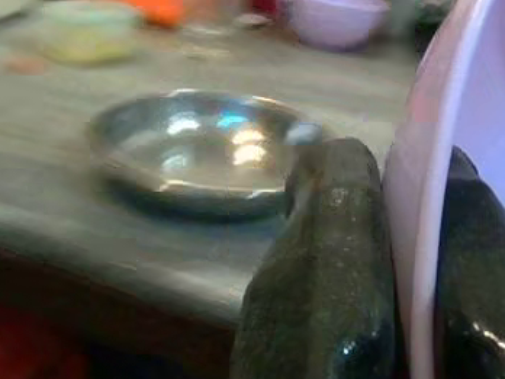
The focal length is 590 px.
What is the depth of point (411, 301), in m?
0.06
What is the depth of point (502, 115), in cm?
11.8
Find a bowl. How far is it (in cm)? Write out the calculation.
Position in the image: (330, 18)
Edges: (278, 9), (377, 26)
Span in the image = √((377 − 278)² + (26 − 9)²) = 100 px
True span ≈ 12.6 cm
Depth = focal length × true span ÷ span in the image = 590 × 12.6 ÷ 100 = 74.3 cm
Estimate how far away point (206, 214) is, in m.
0.33
